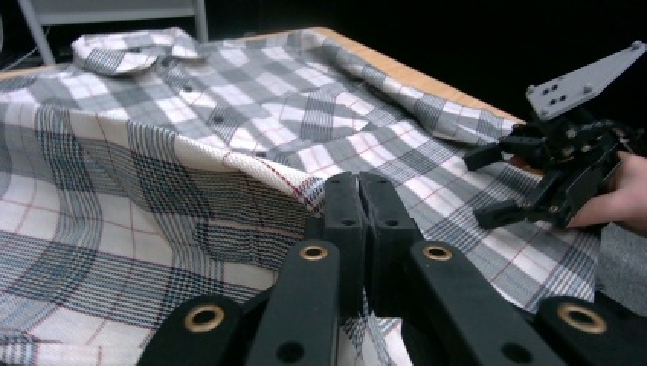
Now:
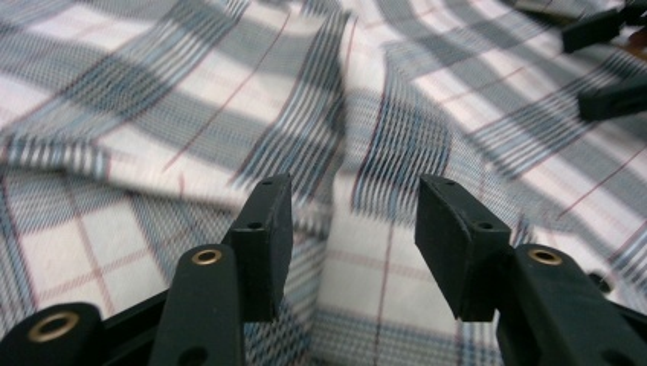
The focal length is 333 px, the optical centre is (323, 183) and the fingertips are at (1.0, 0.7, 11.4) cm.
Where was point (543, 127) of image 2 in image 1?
[453, 237]
